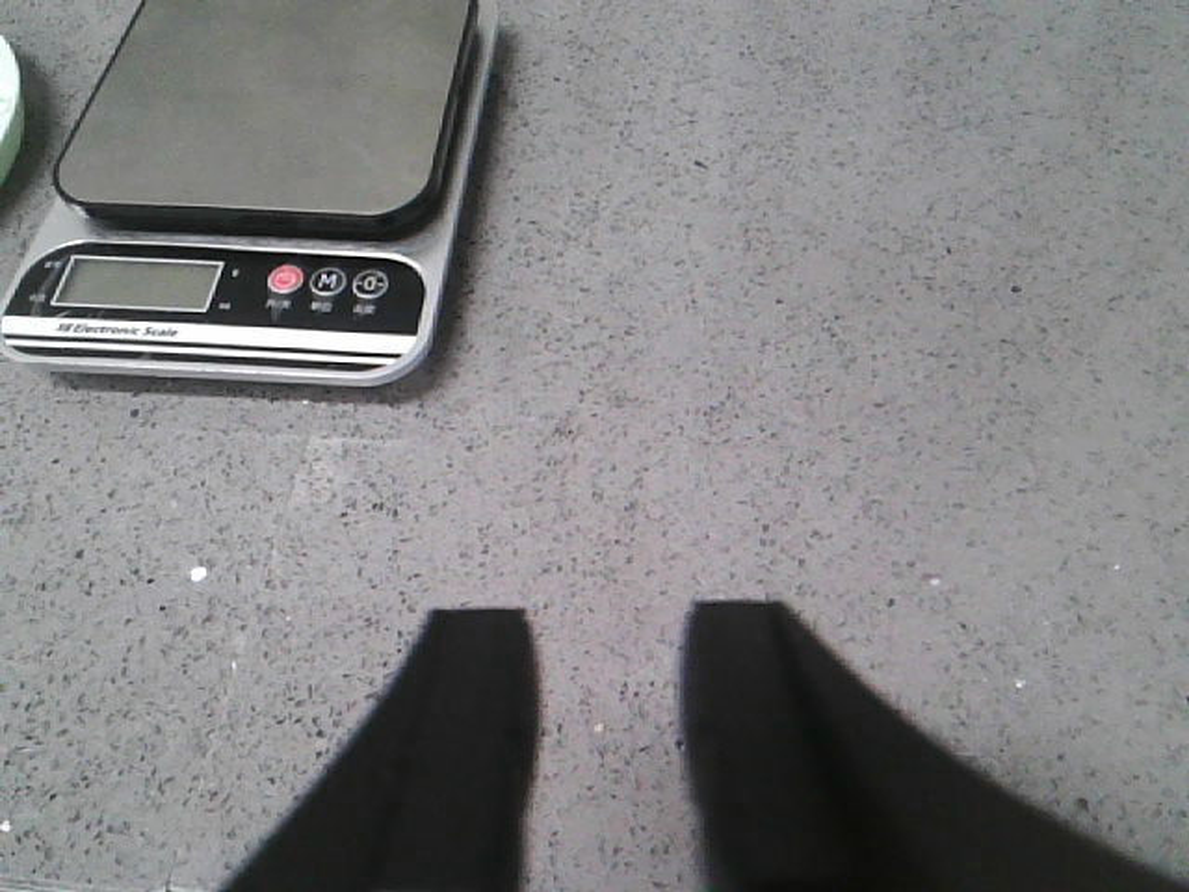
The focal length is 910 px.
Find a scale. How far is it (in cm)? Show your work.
Position in the image: (262, 168)
Edge pixels: (55, 175), (462, 195)
Size in the image = sqrt((462 - 55)**2 + (195 - 175)**2) = 407 px
Real size ~ 14.1 cm
Depth = focal length * real size / size in the image = 910 * 14.1 / 407 = 31.5 cm
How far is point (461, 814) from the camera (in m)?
0.07
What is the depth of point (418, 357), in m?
0.30
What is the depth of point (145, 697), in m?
0.26
